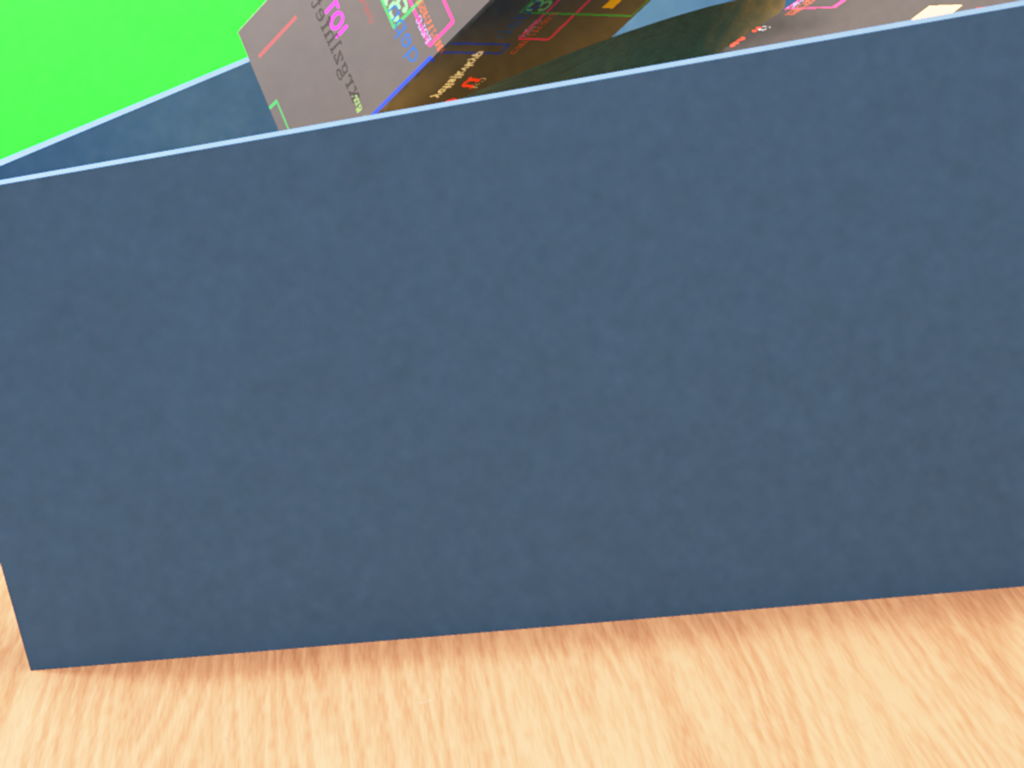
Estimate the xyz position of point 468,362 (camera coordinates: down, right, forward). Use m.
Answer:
(-0.007, -0.014, 0.915)

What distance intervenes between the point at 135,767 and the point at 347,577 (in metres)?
0.104

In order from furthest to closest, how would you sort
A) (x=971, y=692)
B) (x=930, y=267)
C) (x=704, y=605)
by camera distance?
(x=704, y=605), (x=930, y=267), (x=971, y=692)

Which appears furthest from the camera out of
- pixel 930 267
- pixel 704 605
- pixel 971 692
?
pixel 704 605

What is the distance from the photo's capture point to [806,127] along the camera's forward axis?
847 mm

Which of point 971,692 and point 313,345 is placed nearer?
point 971,692

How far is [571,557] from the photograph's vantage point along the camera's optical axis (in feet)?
3.021

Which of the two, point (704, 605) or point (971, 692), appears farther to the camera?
point (704, 605)

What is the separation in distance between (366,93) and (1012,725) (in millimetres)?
357

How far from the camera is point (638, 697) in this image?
0.847 m

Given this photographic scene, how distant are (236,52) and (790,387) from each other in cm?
87.1

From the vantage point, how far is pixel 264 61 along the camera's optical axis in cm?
104.2

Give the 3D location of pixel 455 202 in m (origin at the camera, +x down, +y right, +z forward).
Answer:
(-0.056, -0.017, 0.900)

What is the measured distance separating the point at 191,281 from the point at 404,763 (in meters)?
0.193

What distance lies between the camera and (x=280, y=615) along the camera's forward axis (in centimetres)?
97.1

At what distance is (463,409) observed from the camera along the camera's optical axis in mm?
920

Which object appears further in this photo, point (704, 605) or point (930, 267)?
point (704, 605)

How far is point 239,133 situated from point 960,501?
0.412 m

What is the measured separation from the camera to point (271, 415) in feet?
3.115

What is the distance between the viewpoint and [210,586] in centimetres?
97.9

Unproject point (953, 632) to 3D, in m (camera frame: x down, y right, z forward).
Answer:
(0.071, 0.127, 0.838)

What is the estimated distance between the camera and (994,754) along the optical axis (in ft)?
2.436

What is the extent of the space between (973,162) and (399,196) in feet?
0.600
